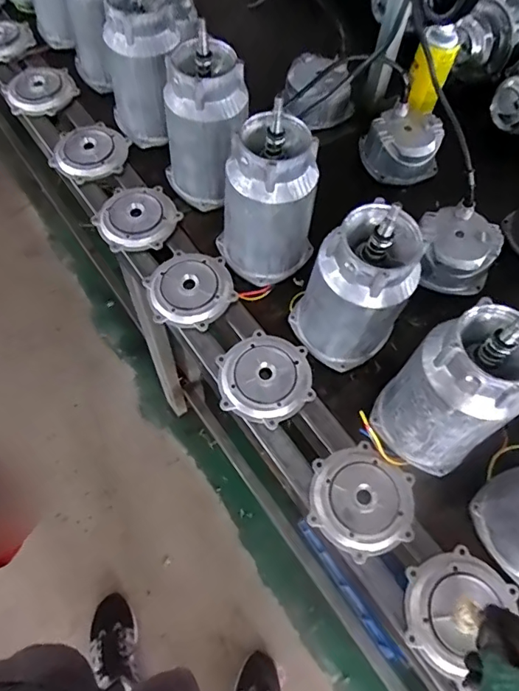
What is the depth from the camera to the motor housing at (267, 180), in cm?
66.7
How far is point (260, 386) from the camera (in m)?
0.65
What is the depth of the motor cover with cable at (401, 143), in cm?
85.1
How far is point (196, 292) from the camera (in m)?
0.72
